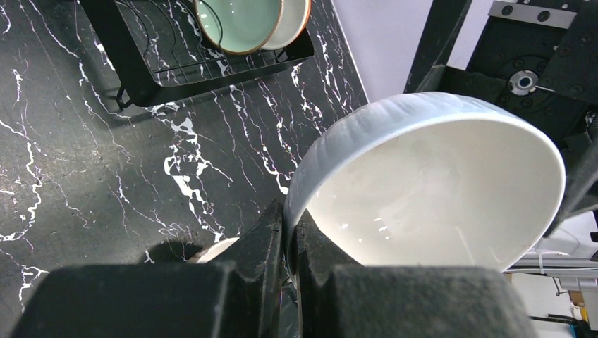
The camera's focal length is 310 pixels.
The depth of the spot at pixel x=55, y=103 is 26.4 centimeters.
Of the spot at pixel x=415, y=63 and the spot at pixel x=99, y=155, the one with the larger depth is the spot at pixel x=99, y=155.
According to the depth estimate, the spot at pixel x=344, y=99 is 65.3 centimeters from the camera.
